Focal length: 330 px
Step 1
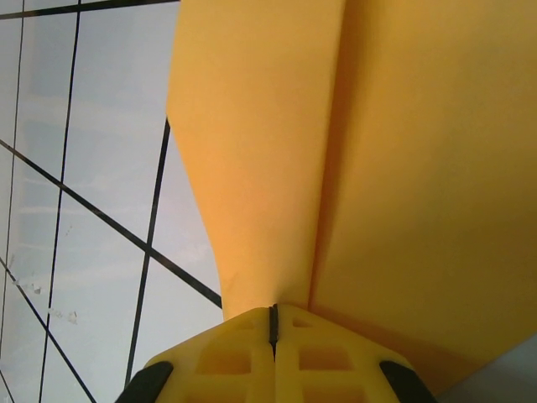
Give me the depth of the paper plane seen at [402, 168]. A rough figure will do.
73 millimeters
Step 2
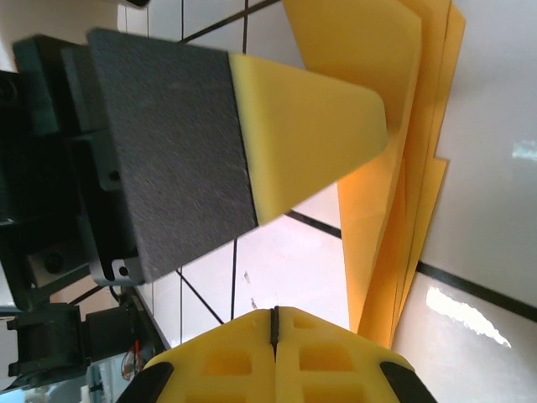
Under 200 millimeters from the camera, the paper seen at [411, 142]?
yes
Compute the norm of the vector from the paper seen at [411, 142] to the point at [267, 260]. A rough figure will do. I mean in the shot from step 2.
103 millimeters
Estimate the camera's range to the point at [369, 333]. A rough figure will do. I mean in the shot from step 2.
125 millimeters
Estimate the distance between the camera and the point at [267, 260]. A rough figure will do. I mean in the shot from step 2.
182 millimeters
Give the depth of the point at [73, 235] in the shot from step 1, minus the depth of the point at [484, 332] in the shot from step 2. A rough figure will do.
96 millimeters
